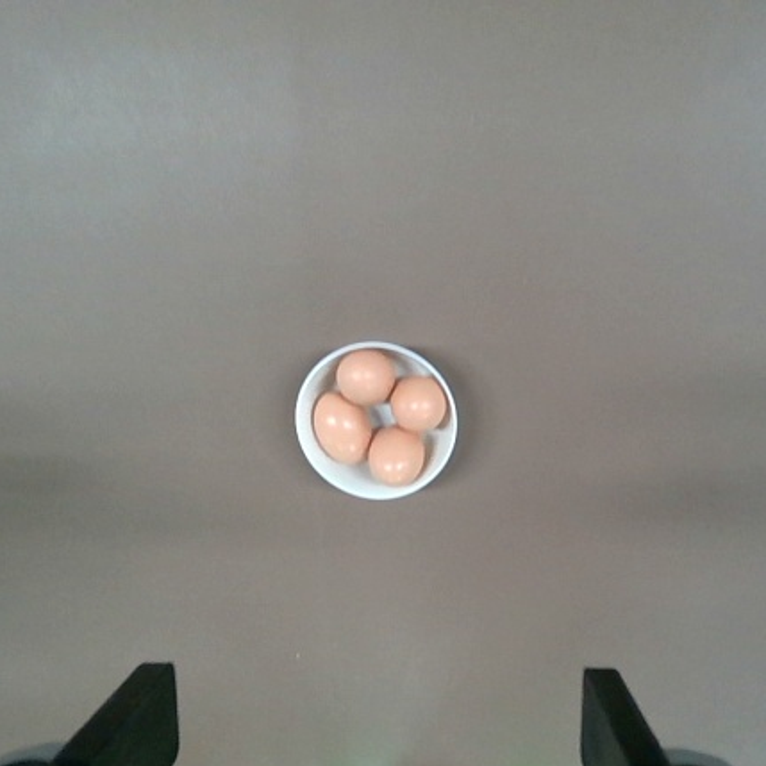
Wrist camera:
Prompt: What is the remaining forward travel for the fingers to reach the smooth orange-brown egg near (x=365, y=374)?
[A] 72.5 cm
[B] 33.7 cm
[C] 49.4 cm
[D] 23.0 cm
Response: [B]

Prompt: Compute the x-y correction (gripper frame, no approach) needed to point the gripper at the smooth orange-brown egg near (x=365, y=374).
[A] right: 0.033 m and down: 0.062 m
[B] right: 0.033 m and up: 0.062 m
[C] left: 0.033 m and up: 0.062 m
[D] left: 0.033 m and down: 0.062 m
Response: [C]

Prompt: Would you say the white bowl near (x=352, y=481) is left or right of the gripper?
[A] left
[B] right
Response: [A]

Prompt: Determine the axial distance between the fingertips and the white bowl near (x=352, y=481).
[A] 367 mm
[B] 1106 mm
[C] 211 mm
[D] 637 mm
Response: [A]

